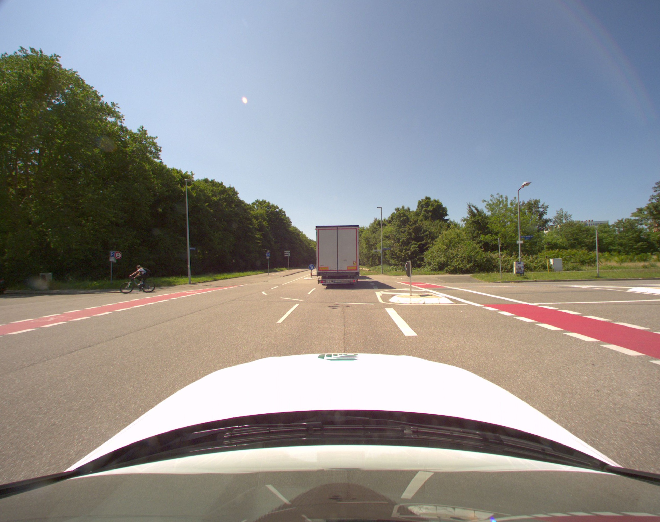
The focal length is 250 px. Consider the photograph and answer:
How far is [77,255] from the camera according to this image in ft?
78.4

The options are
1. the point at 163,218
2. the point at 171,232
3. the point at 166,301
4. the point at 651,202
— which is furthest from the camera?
the point at 171,232

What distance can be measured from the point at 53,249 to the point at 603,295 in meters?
38.3

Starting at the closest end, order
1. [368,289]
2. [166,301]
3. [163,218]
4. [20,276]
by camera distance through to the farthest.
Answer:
1. [166,301]
2. [368,289]
3. [20,276]
4. [163,218]

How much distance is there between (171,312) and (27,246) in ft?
83.4

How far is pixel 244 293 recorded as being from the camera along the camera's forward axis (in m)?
13.2

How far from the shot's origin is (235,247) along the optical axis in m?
45.6

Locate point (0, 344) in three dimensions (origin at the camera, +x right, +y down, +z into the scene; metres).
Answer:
(-6.96, 1.73, 5.14)

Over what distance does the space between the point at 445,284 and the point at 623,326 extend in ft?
36.8

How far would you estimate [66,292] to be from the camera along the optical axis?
17380 millimetres

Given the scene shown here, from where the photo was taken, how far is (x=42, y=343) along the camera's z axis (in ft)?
16.6

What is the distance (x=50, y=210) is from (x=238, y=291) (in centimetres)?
2205

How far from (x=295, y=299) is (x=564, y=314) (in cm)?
866

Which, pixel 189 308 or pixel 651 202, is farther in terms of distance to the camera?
pixel 651 202

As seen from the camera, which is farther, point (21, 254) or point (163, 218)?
point (163, 218)

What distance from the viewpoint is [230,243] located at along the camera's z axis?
39562 millimetres

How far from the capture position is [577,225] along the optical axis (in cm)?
7143

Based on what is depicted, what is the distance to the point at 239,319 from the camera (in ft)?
22.3

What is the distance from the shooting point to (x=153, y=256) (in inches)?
1143

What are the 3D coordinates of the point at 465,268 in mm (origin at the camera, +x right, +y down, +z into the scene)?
(12904, 844, 24359)

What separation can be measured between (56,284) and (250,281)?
14.3 meters

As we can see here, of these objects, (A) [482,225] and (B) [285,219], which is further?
(B) [285,219]

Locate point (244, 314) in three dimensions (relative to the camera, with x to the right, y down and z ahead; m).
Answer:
(-2.78, 1.65, 7.57)
